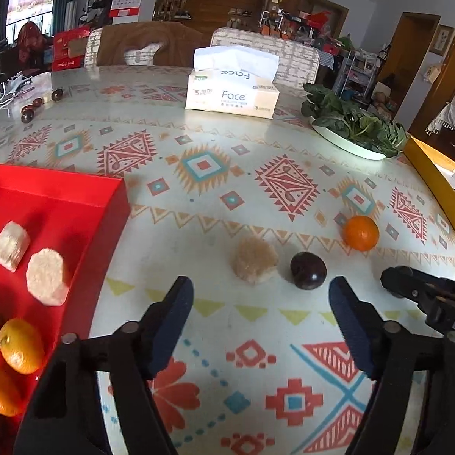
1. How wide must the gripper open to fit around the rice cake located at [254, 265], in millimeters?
30 millimeters
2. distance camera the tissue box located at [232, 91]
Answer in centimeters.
29.9 centimeters
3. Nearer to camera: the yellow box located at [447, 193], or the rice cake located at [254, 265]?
the rice cake
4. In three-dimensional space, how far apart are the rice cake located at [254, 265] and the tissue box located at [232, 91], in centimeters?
26.3 centimeters
